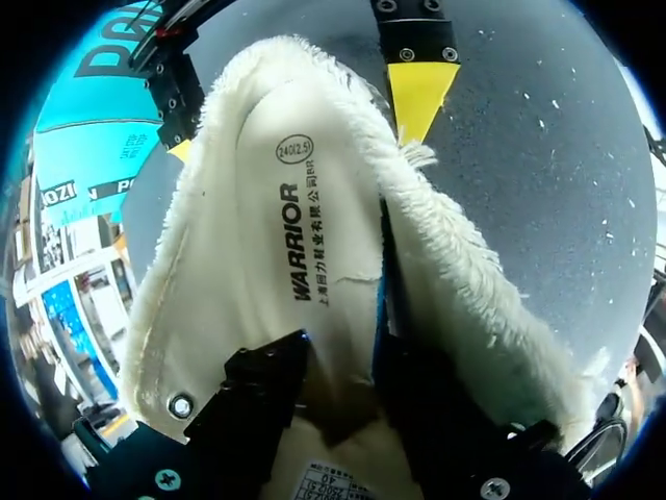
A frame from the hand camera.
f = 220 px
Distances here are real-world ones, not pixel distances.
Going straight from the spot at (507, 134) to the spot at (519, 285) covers 70 mm.
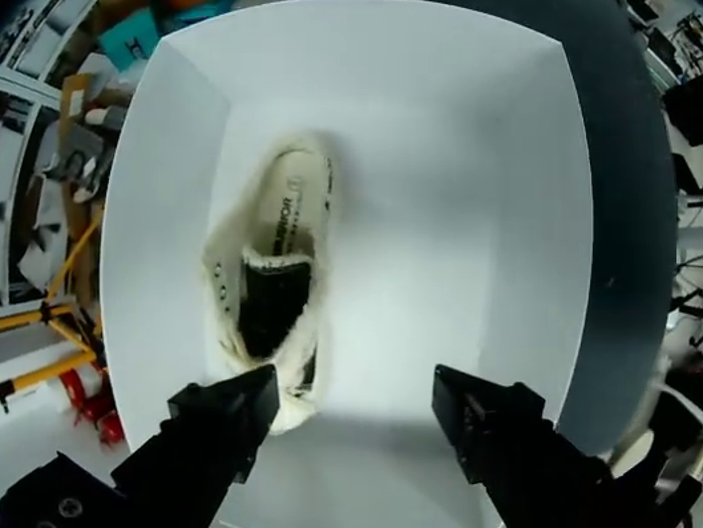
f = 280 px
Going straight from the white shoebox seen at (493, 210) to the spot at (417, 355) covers 160 mm.
